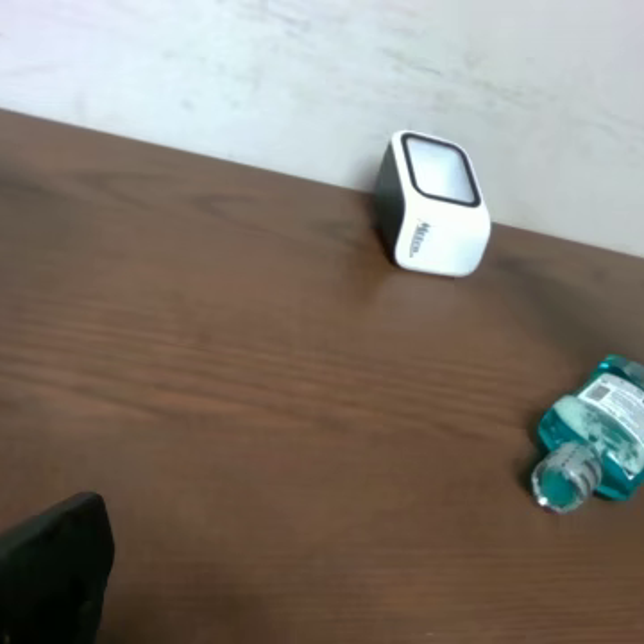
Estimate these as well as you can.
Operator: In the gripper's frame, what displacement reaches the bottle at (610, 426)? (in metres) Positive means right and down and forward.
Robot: (+0.140, +0.146, +0.228)
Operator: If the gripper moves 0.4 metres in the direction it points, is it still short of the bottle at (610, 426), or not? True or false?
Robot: false
